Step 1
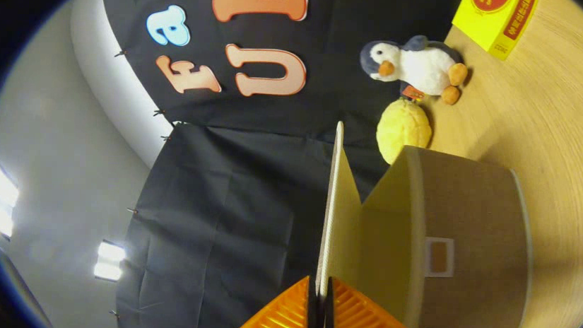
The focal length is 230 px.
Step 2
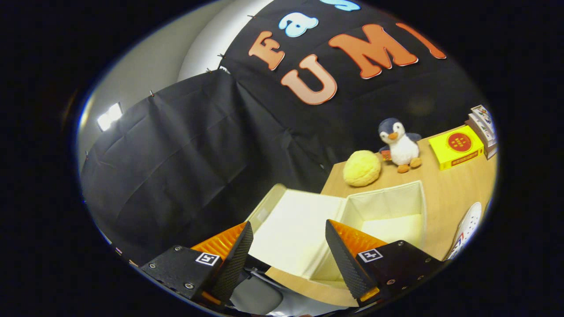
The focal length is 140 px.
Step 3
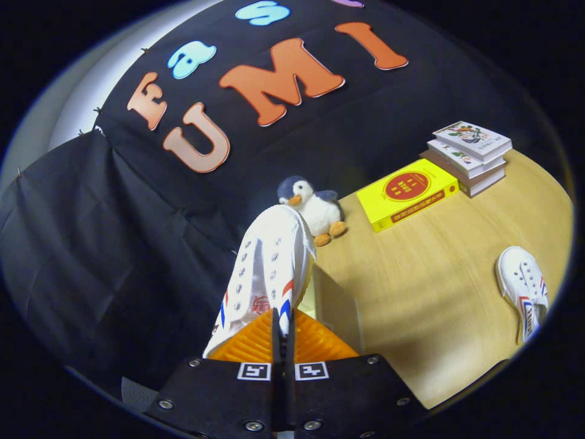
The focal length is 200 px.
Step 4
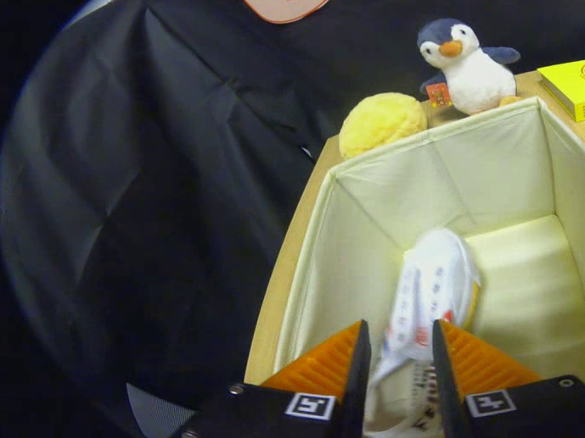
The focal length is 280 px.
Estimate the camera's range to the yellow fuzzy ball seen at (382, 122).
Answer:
I'd say 0.385 meters.
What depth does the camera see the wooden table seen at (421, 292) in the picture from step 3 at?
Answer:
Looks like 0.279 meters.
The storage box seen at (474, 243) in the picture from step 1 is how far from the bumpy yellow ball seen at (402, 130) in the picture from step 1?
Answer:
Around 0.361 meters, point to point.
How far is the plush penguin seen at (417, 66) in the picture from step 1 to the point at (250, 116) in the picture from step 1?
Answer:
Close to 0.847 meters.
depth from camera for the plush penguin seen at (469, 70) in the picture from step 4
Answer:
0.305 meters.
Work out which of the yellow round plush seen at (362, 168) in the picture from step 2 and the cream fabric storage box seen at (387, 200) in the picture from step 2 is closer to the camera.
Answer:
Closer: the cream fabric storage box
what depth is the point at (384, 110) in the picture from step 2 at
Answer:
Its depth is about 0.554 meters.
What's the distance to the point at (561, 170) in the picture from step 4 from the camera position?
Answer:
Estimated at 0.128 meters.
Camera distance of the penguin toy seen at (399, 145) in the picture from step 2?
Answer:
The penguin toy seen at (399, 145) in the picture from step 2 sits about 0.396 meters away.
